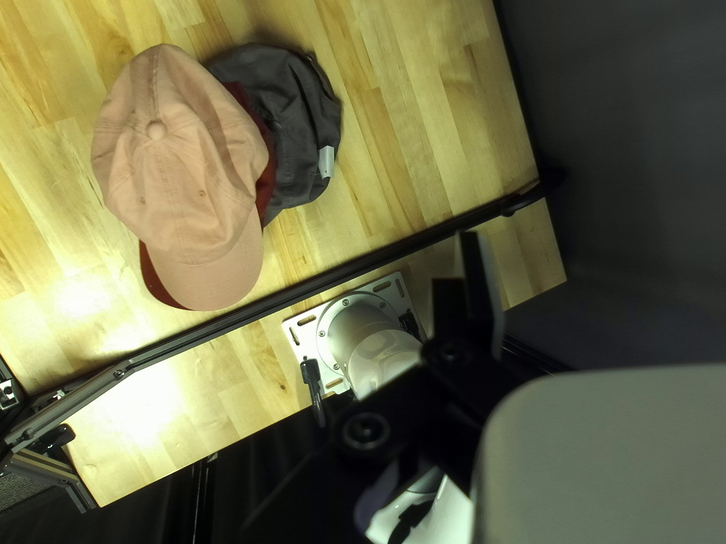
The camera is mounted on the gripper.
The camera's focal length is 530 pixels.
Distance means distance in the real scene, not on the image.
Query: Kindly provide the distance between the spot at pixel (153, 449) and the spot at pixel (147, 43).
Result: 0.507 meters.
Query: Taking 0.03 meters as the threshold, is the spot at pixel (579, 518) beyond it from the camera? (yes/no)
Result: Yes.
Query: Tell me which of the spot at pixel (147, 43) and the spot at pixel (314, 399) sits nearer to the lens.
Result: The spot at pixel (147, 43).
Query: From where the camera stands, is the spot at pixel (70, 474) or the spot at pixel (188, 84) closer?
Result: The spot at pixel (188, 84).
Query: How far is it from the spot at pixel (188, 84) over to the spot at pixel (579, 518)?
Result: 0.565 meters.
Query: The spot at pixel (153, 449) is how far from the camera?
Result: 0.722 meters.
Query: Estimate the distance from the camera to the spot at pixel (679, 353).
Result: 0.676 meters.
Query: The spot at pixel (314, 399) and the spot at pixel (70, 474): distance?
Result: 0.309 meters.
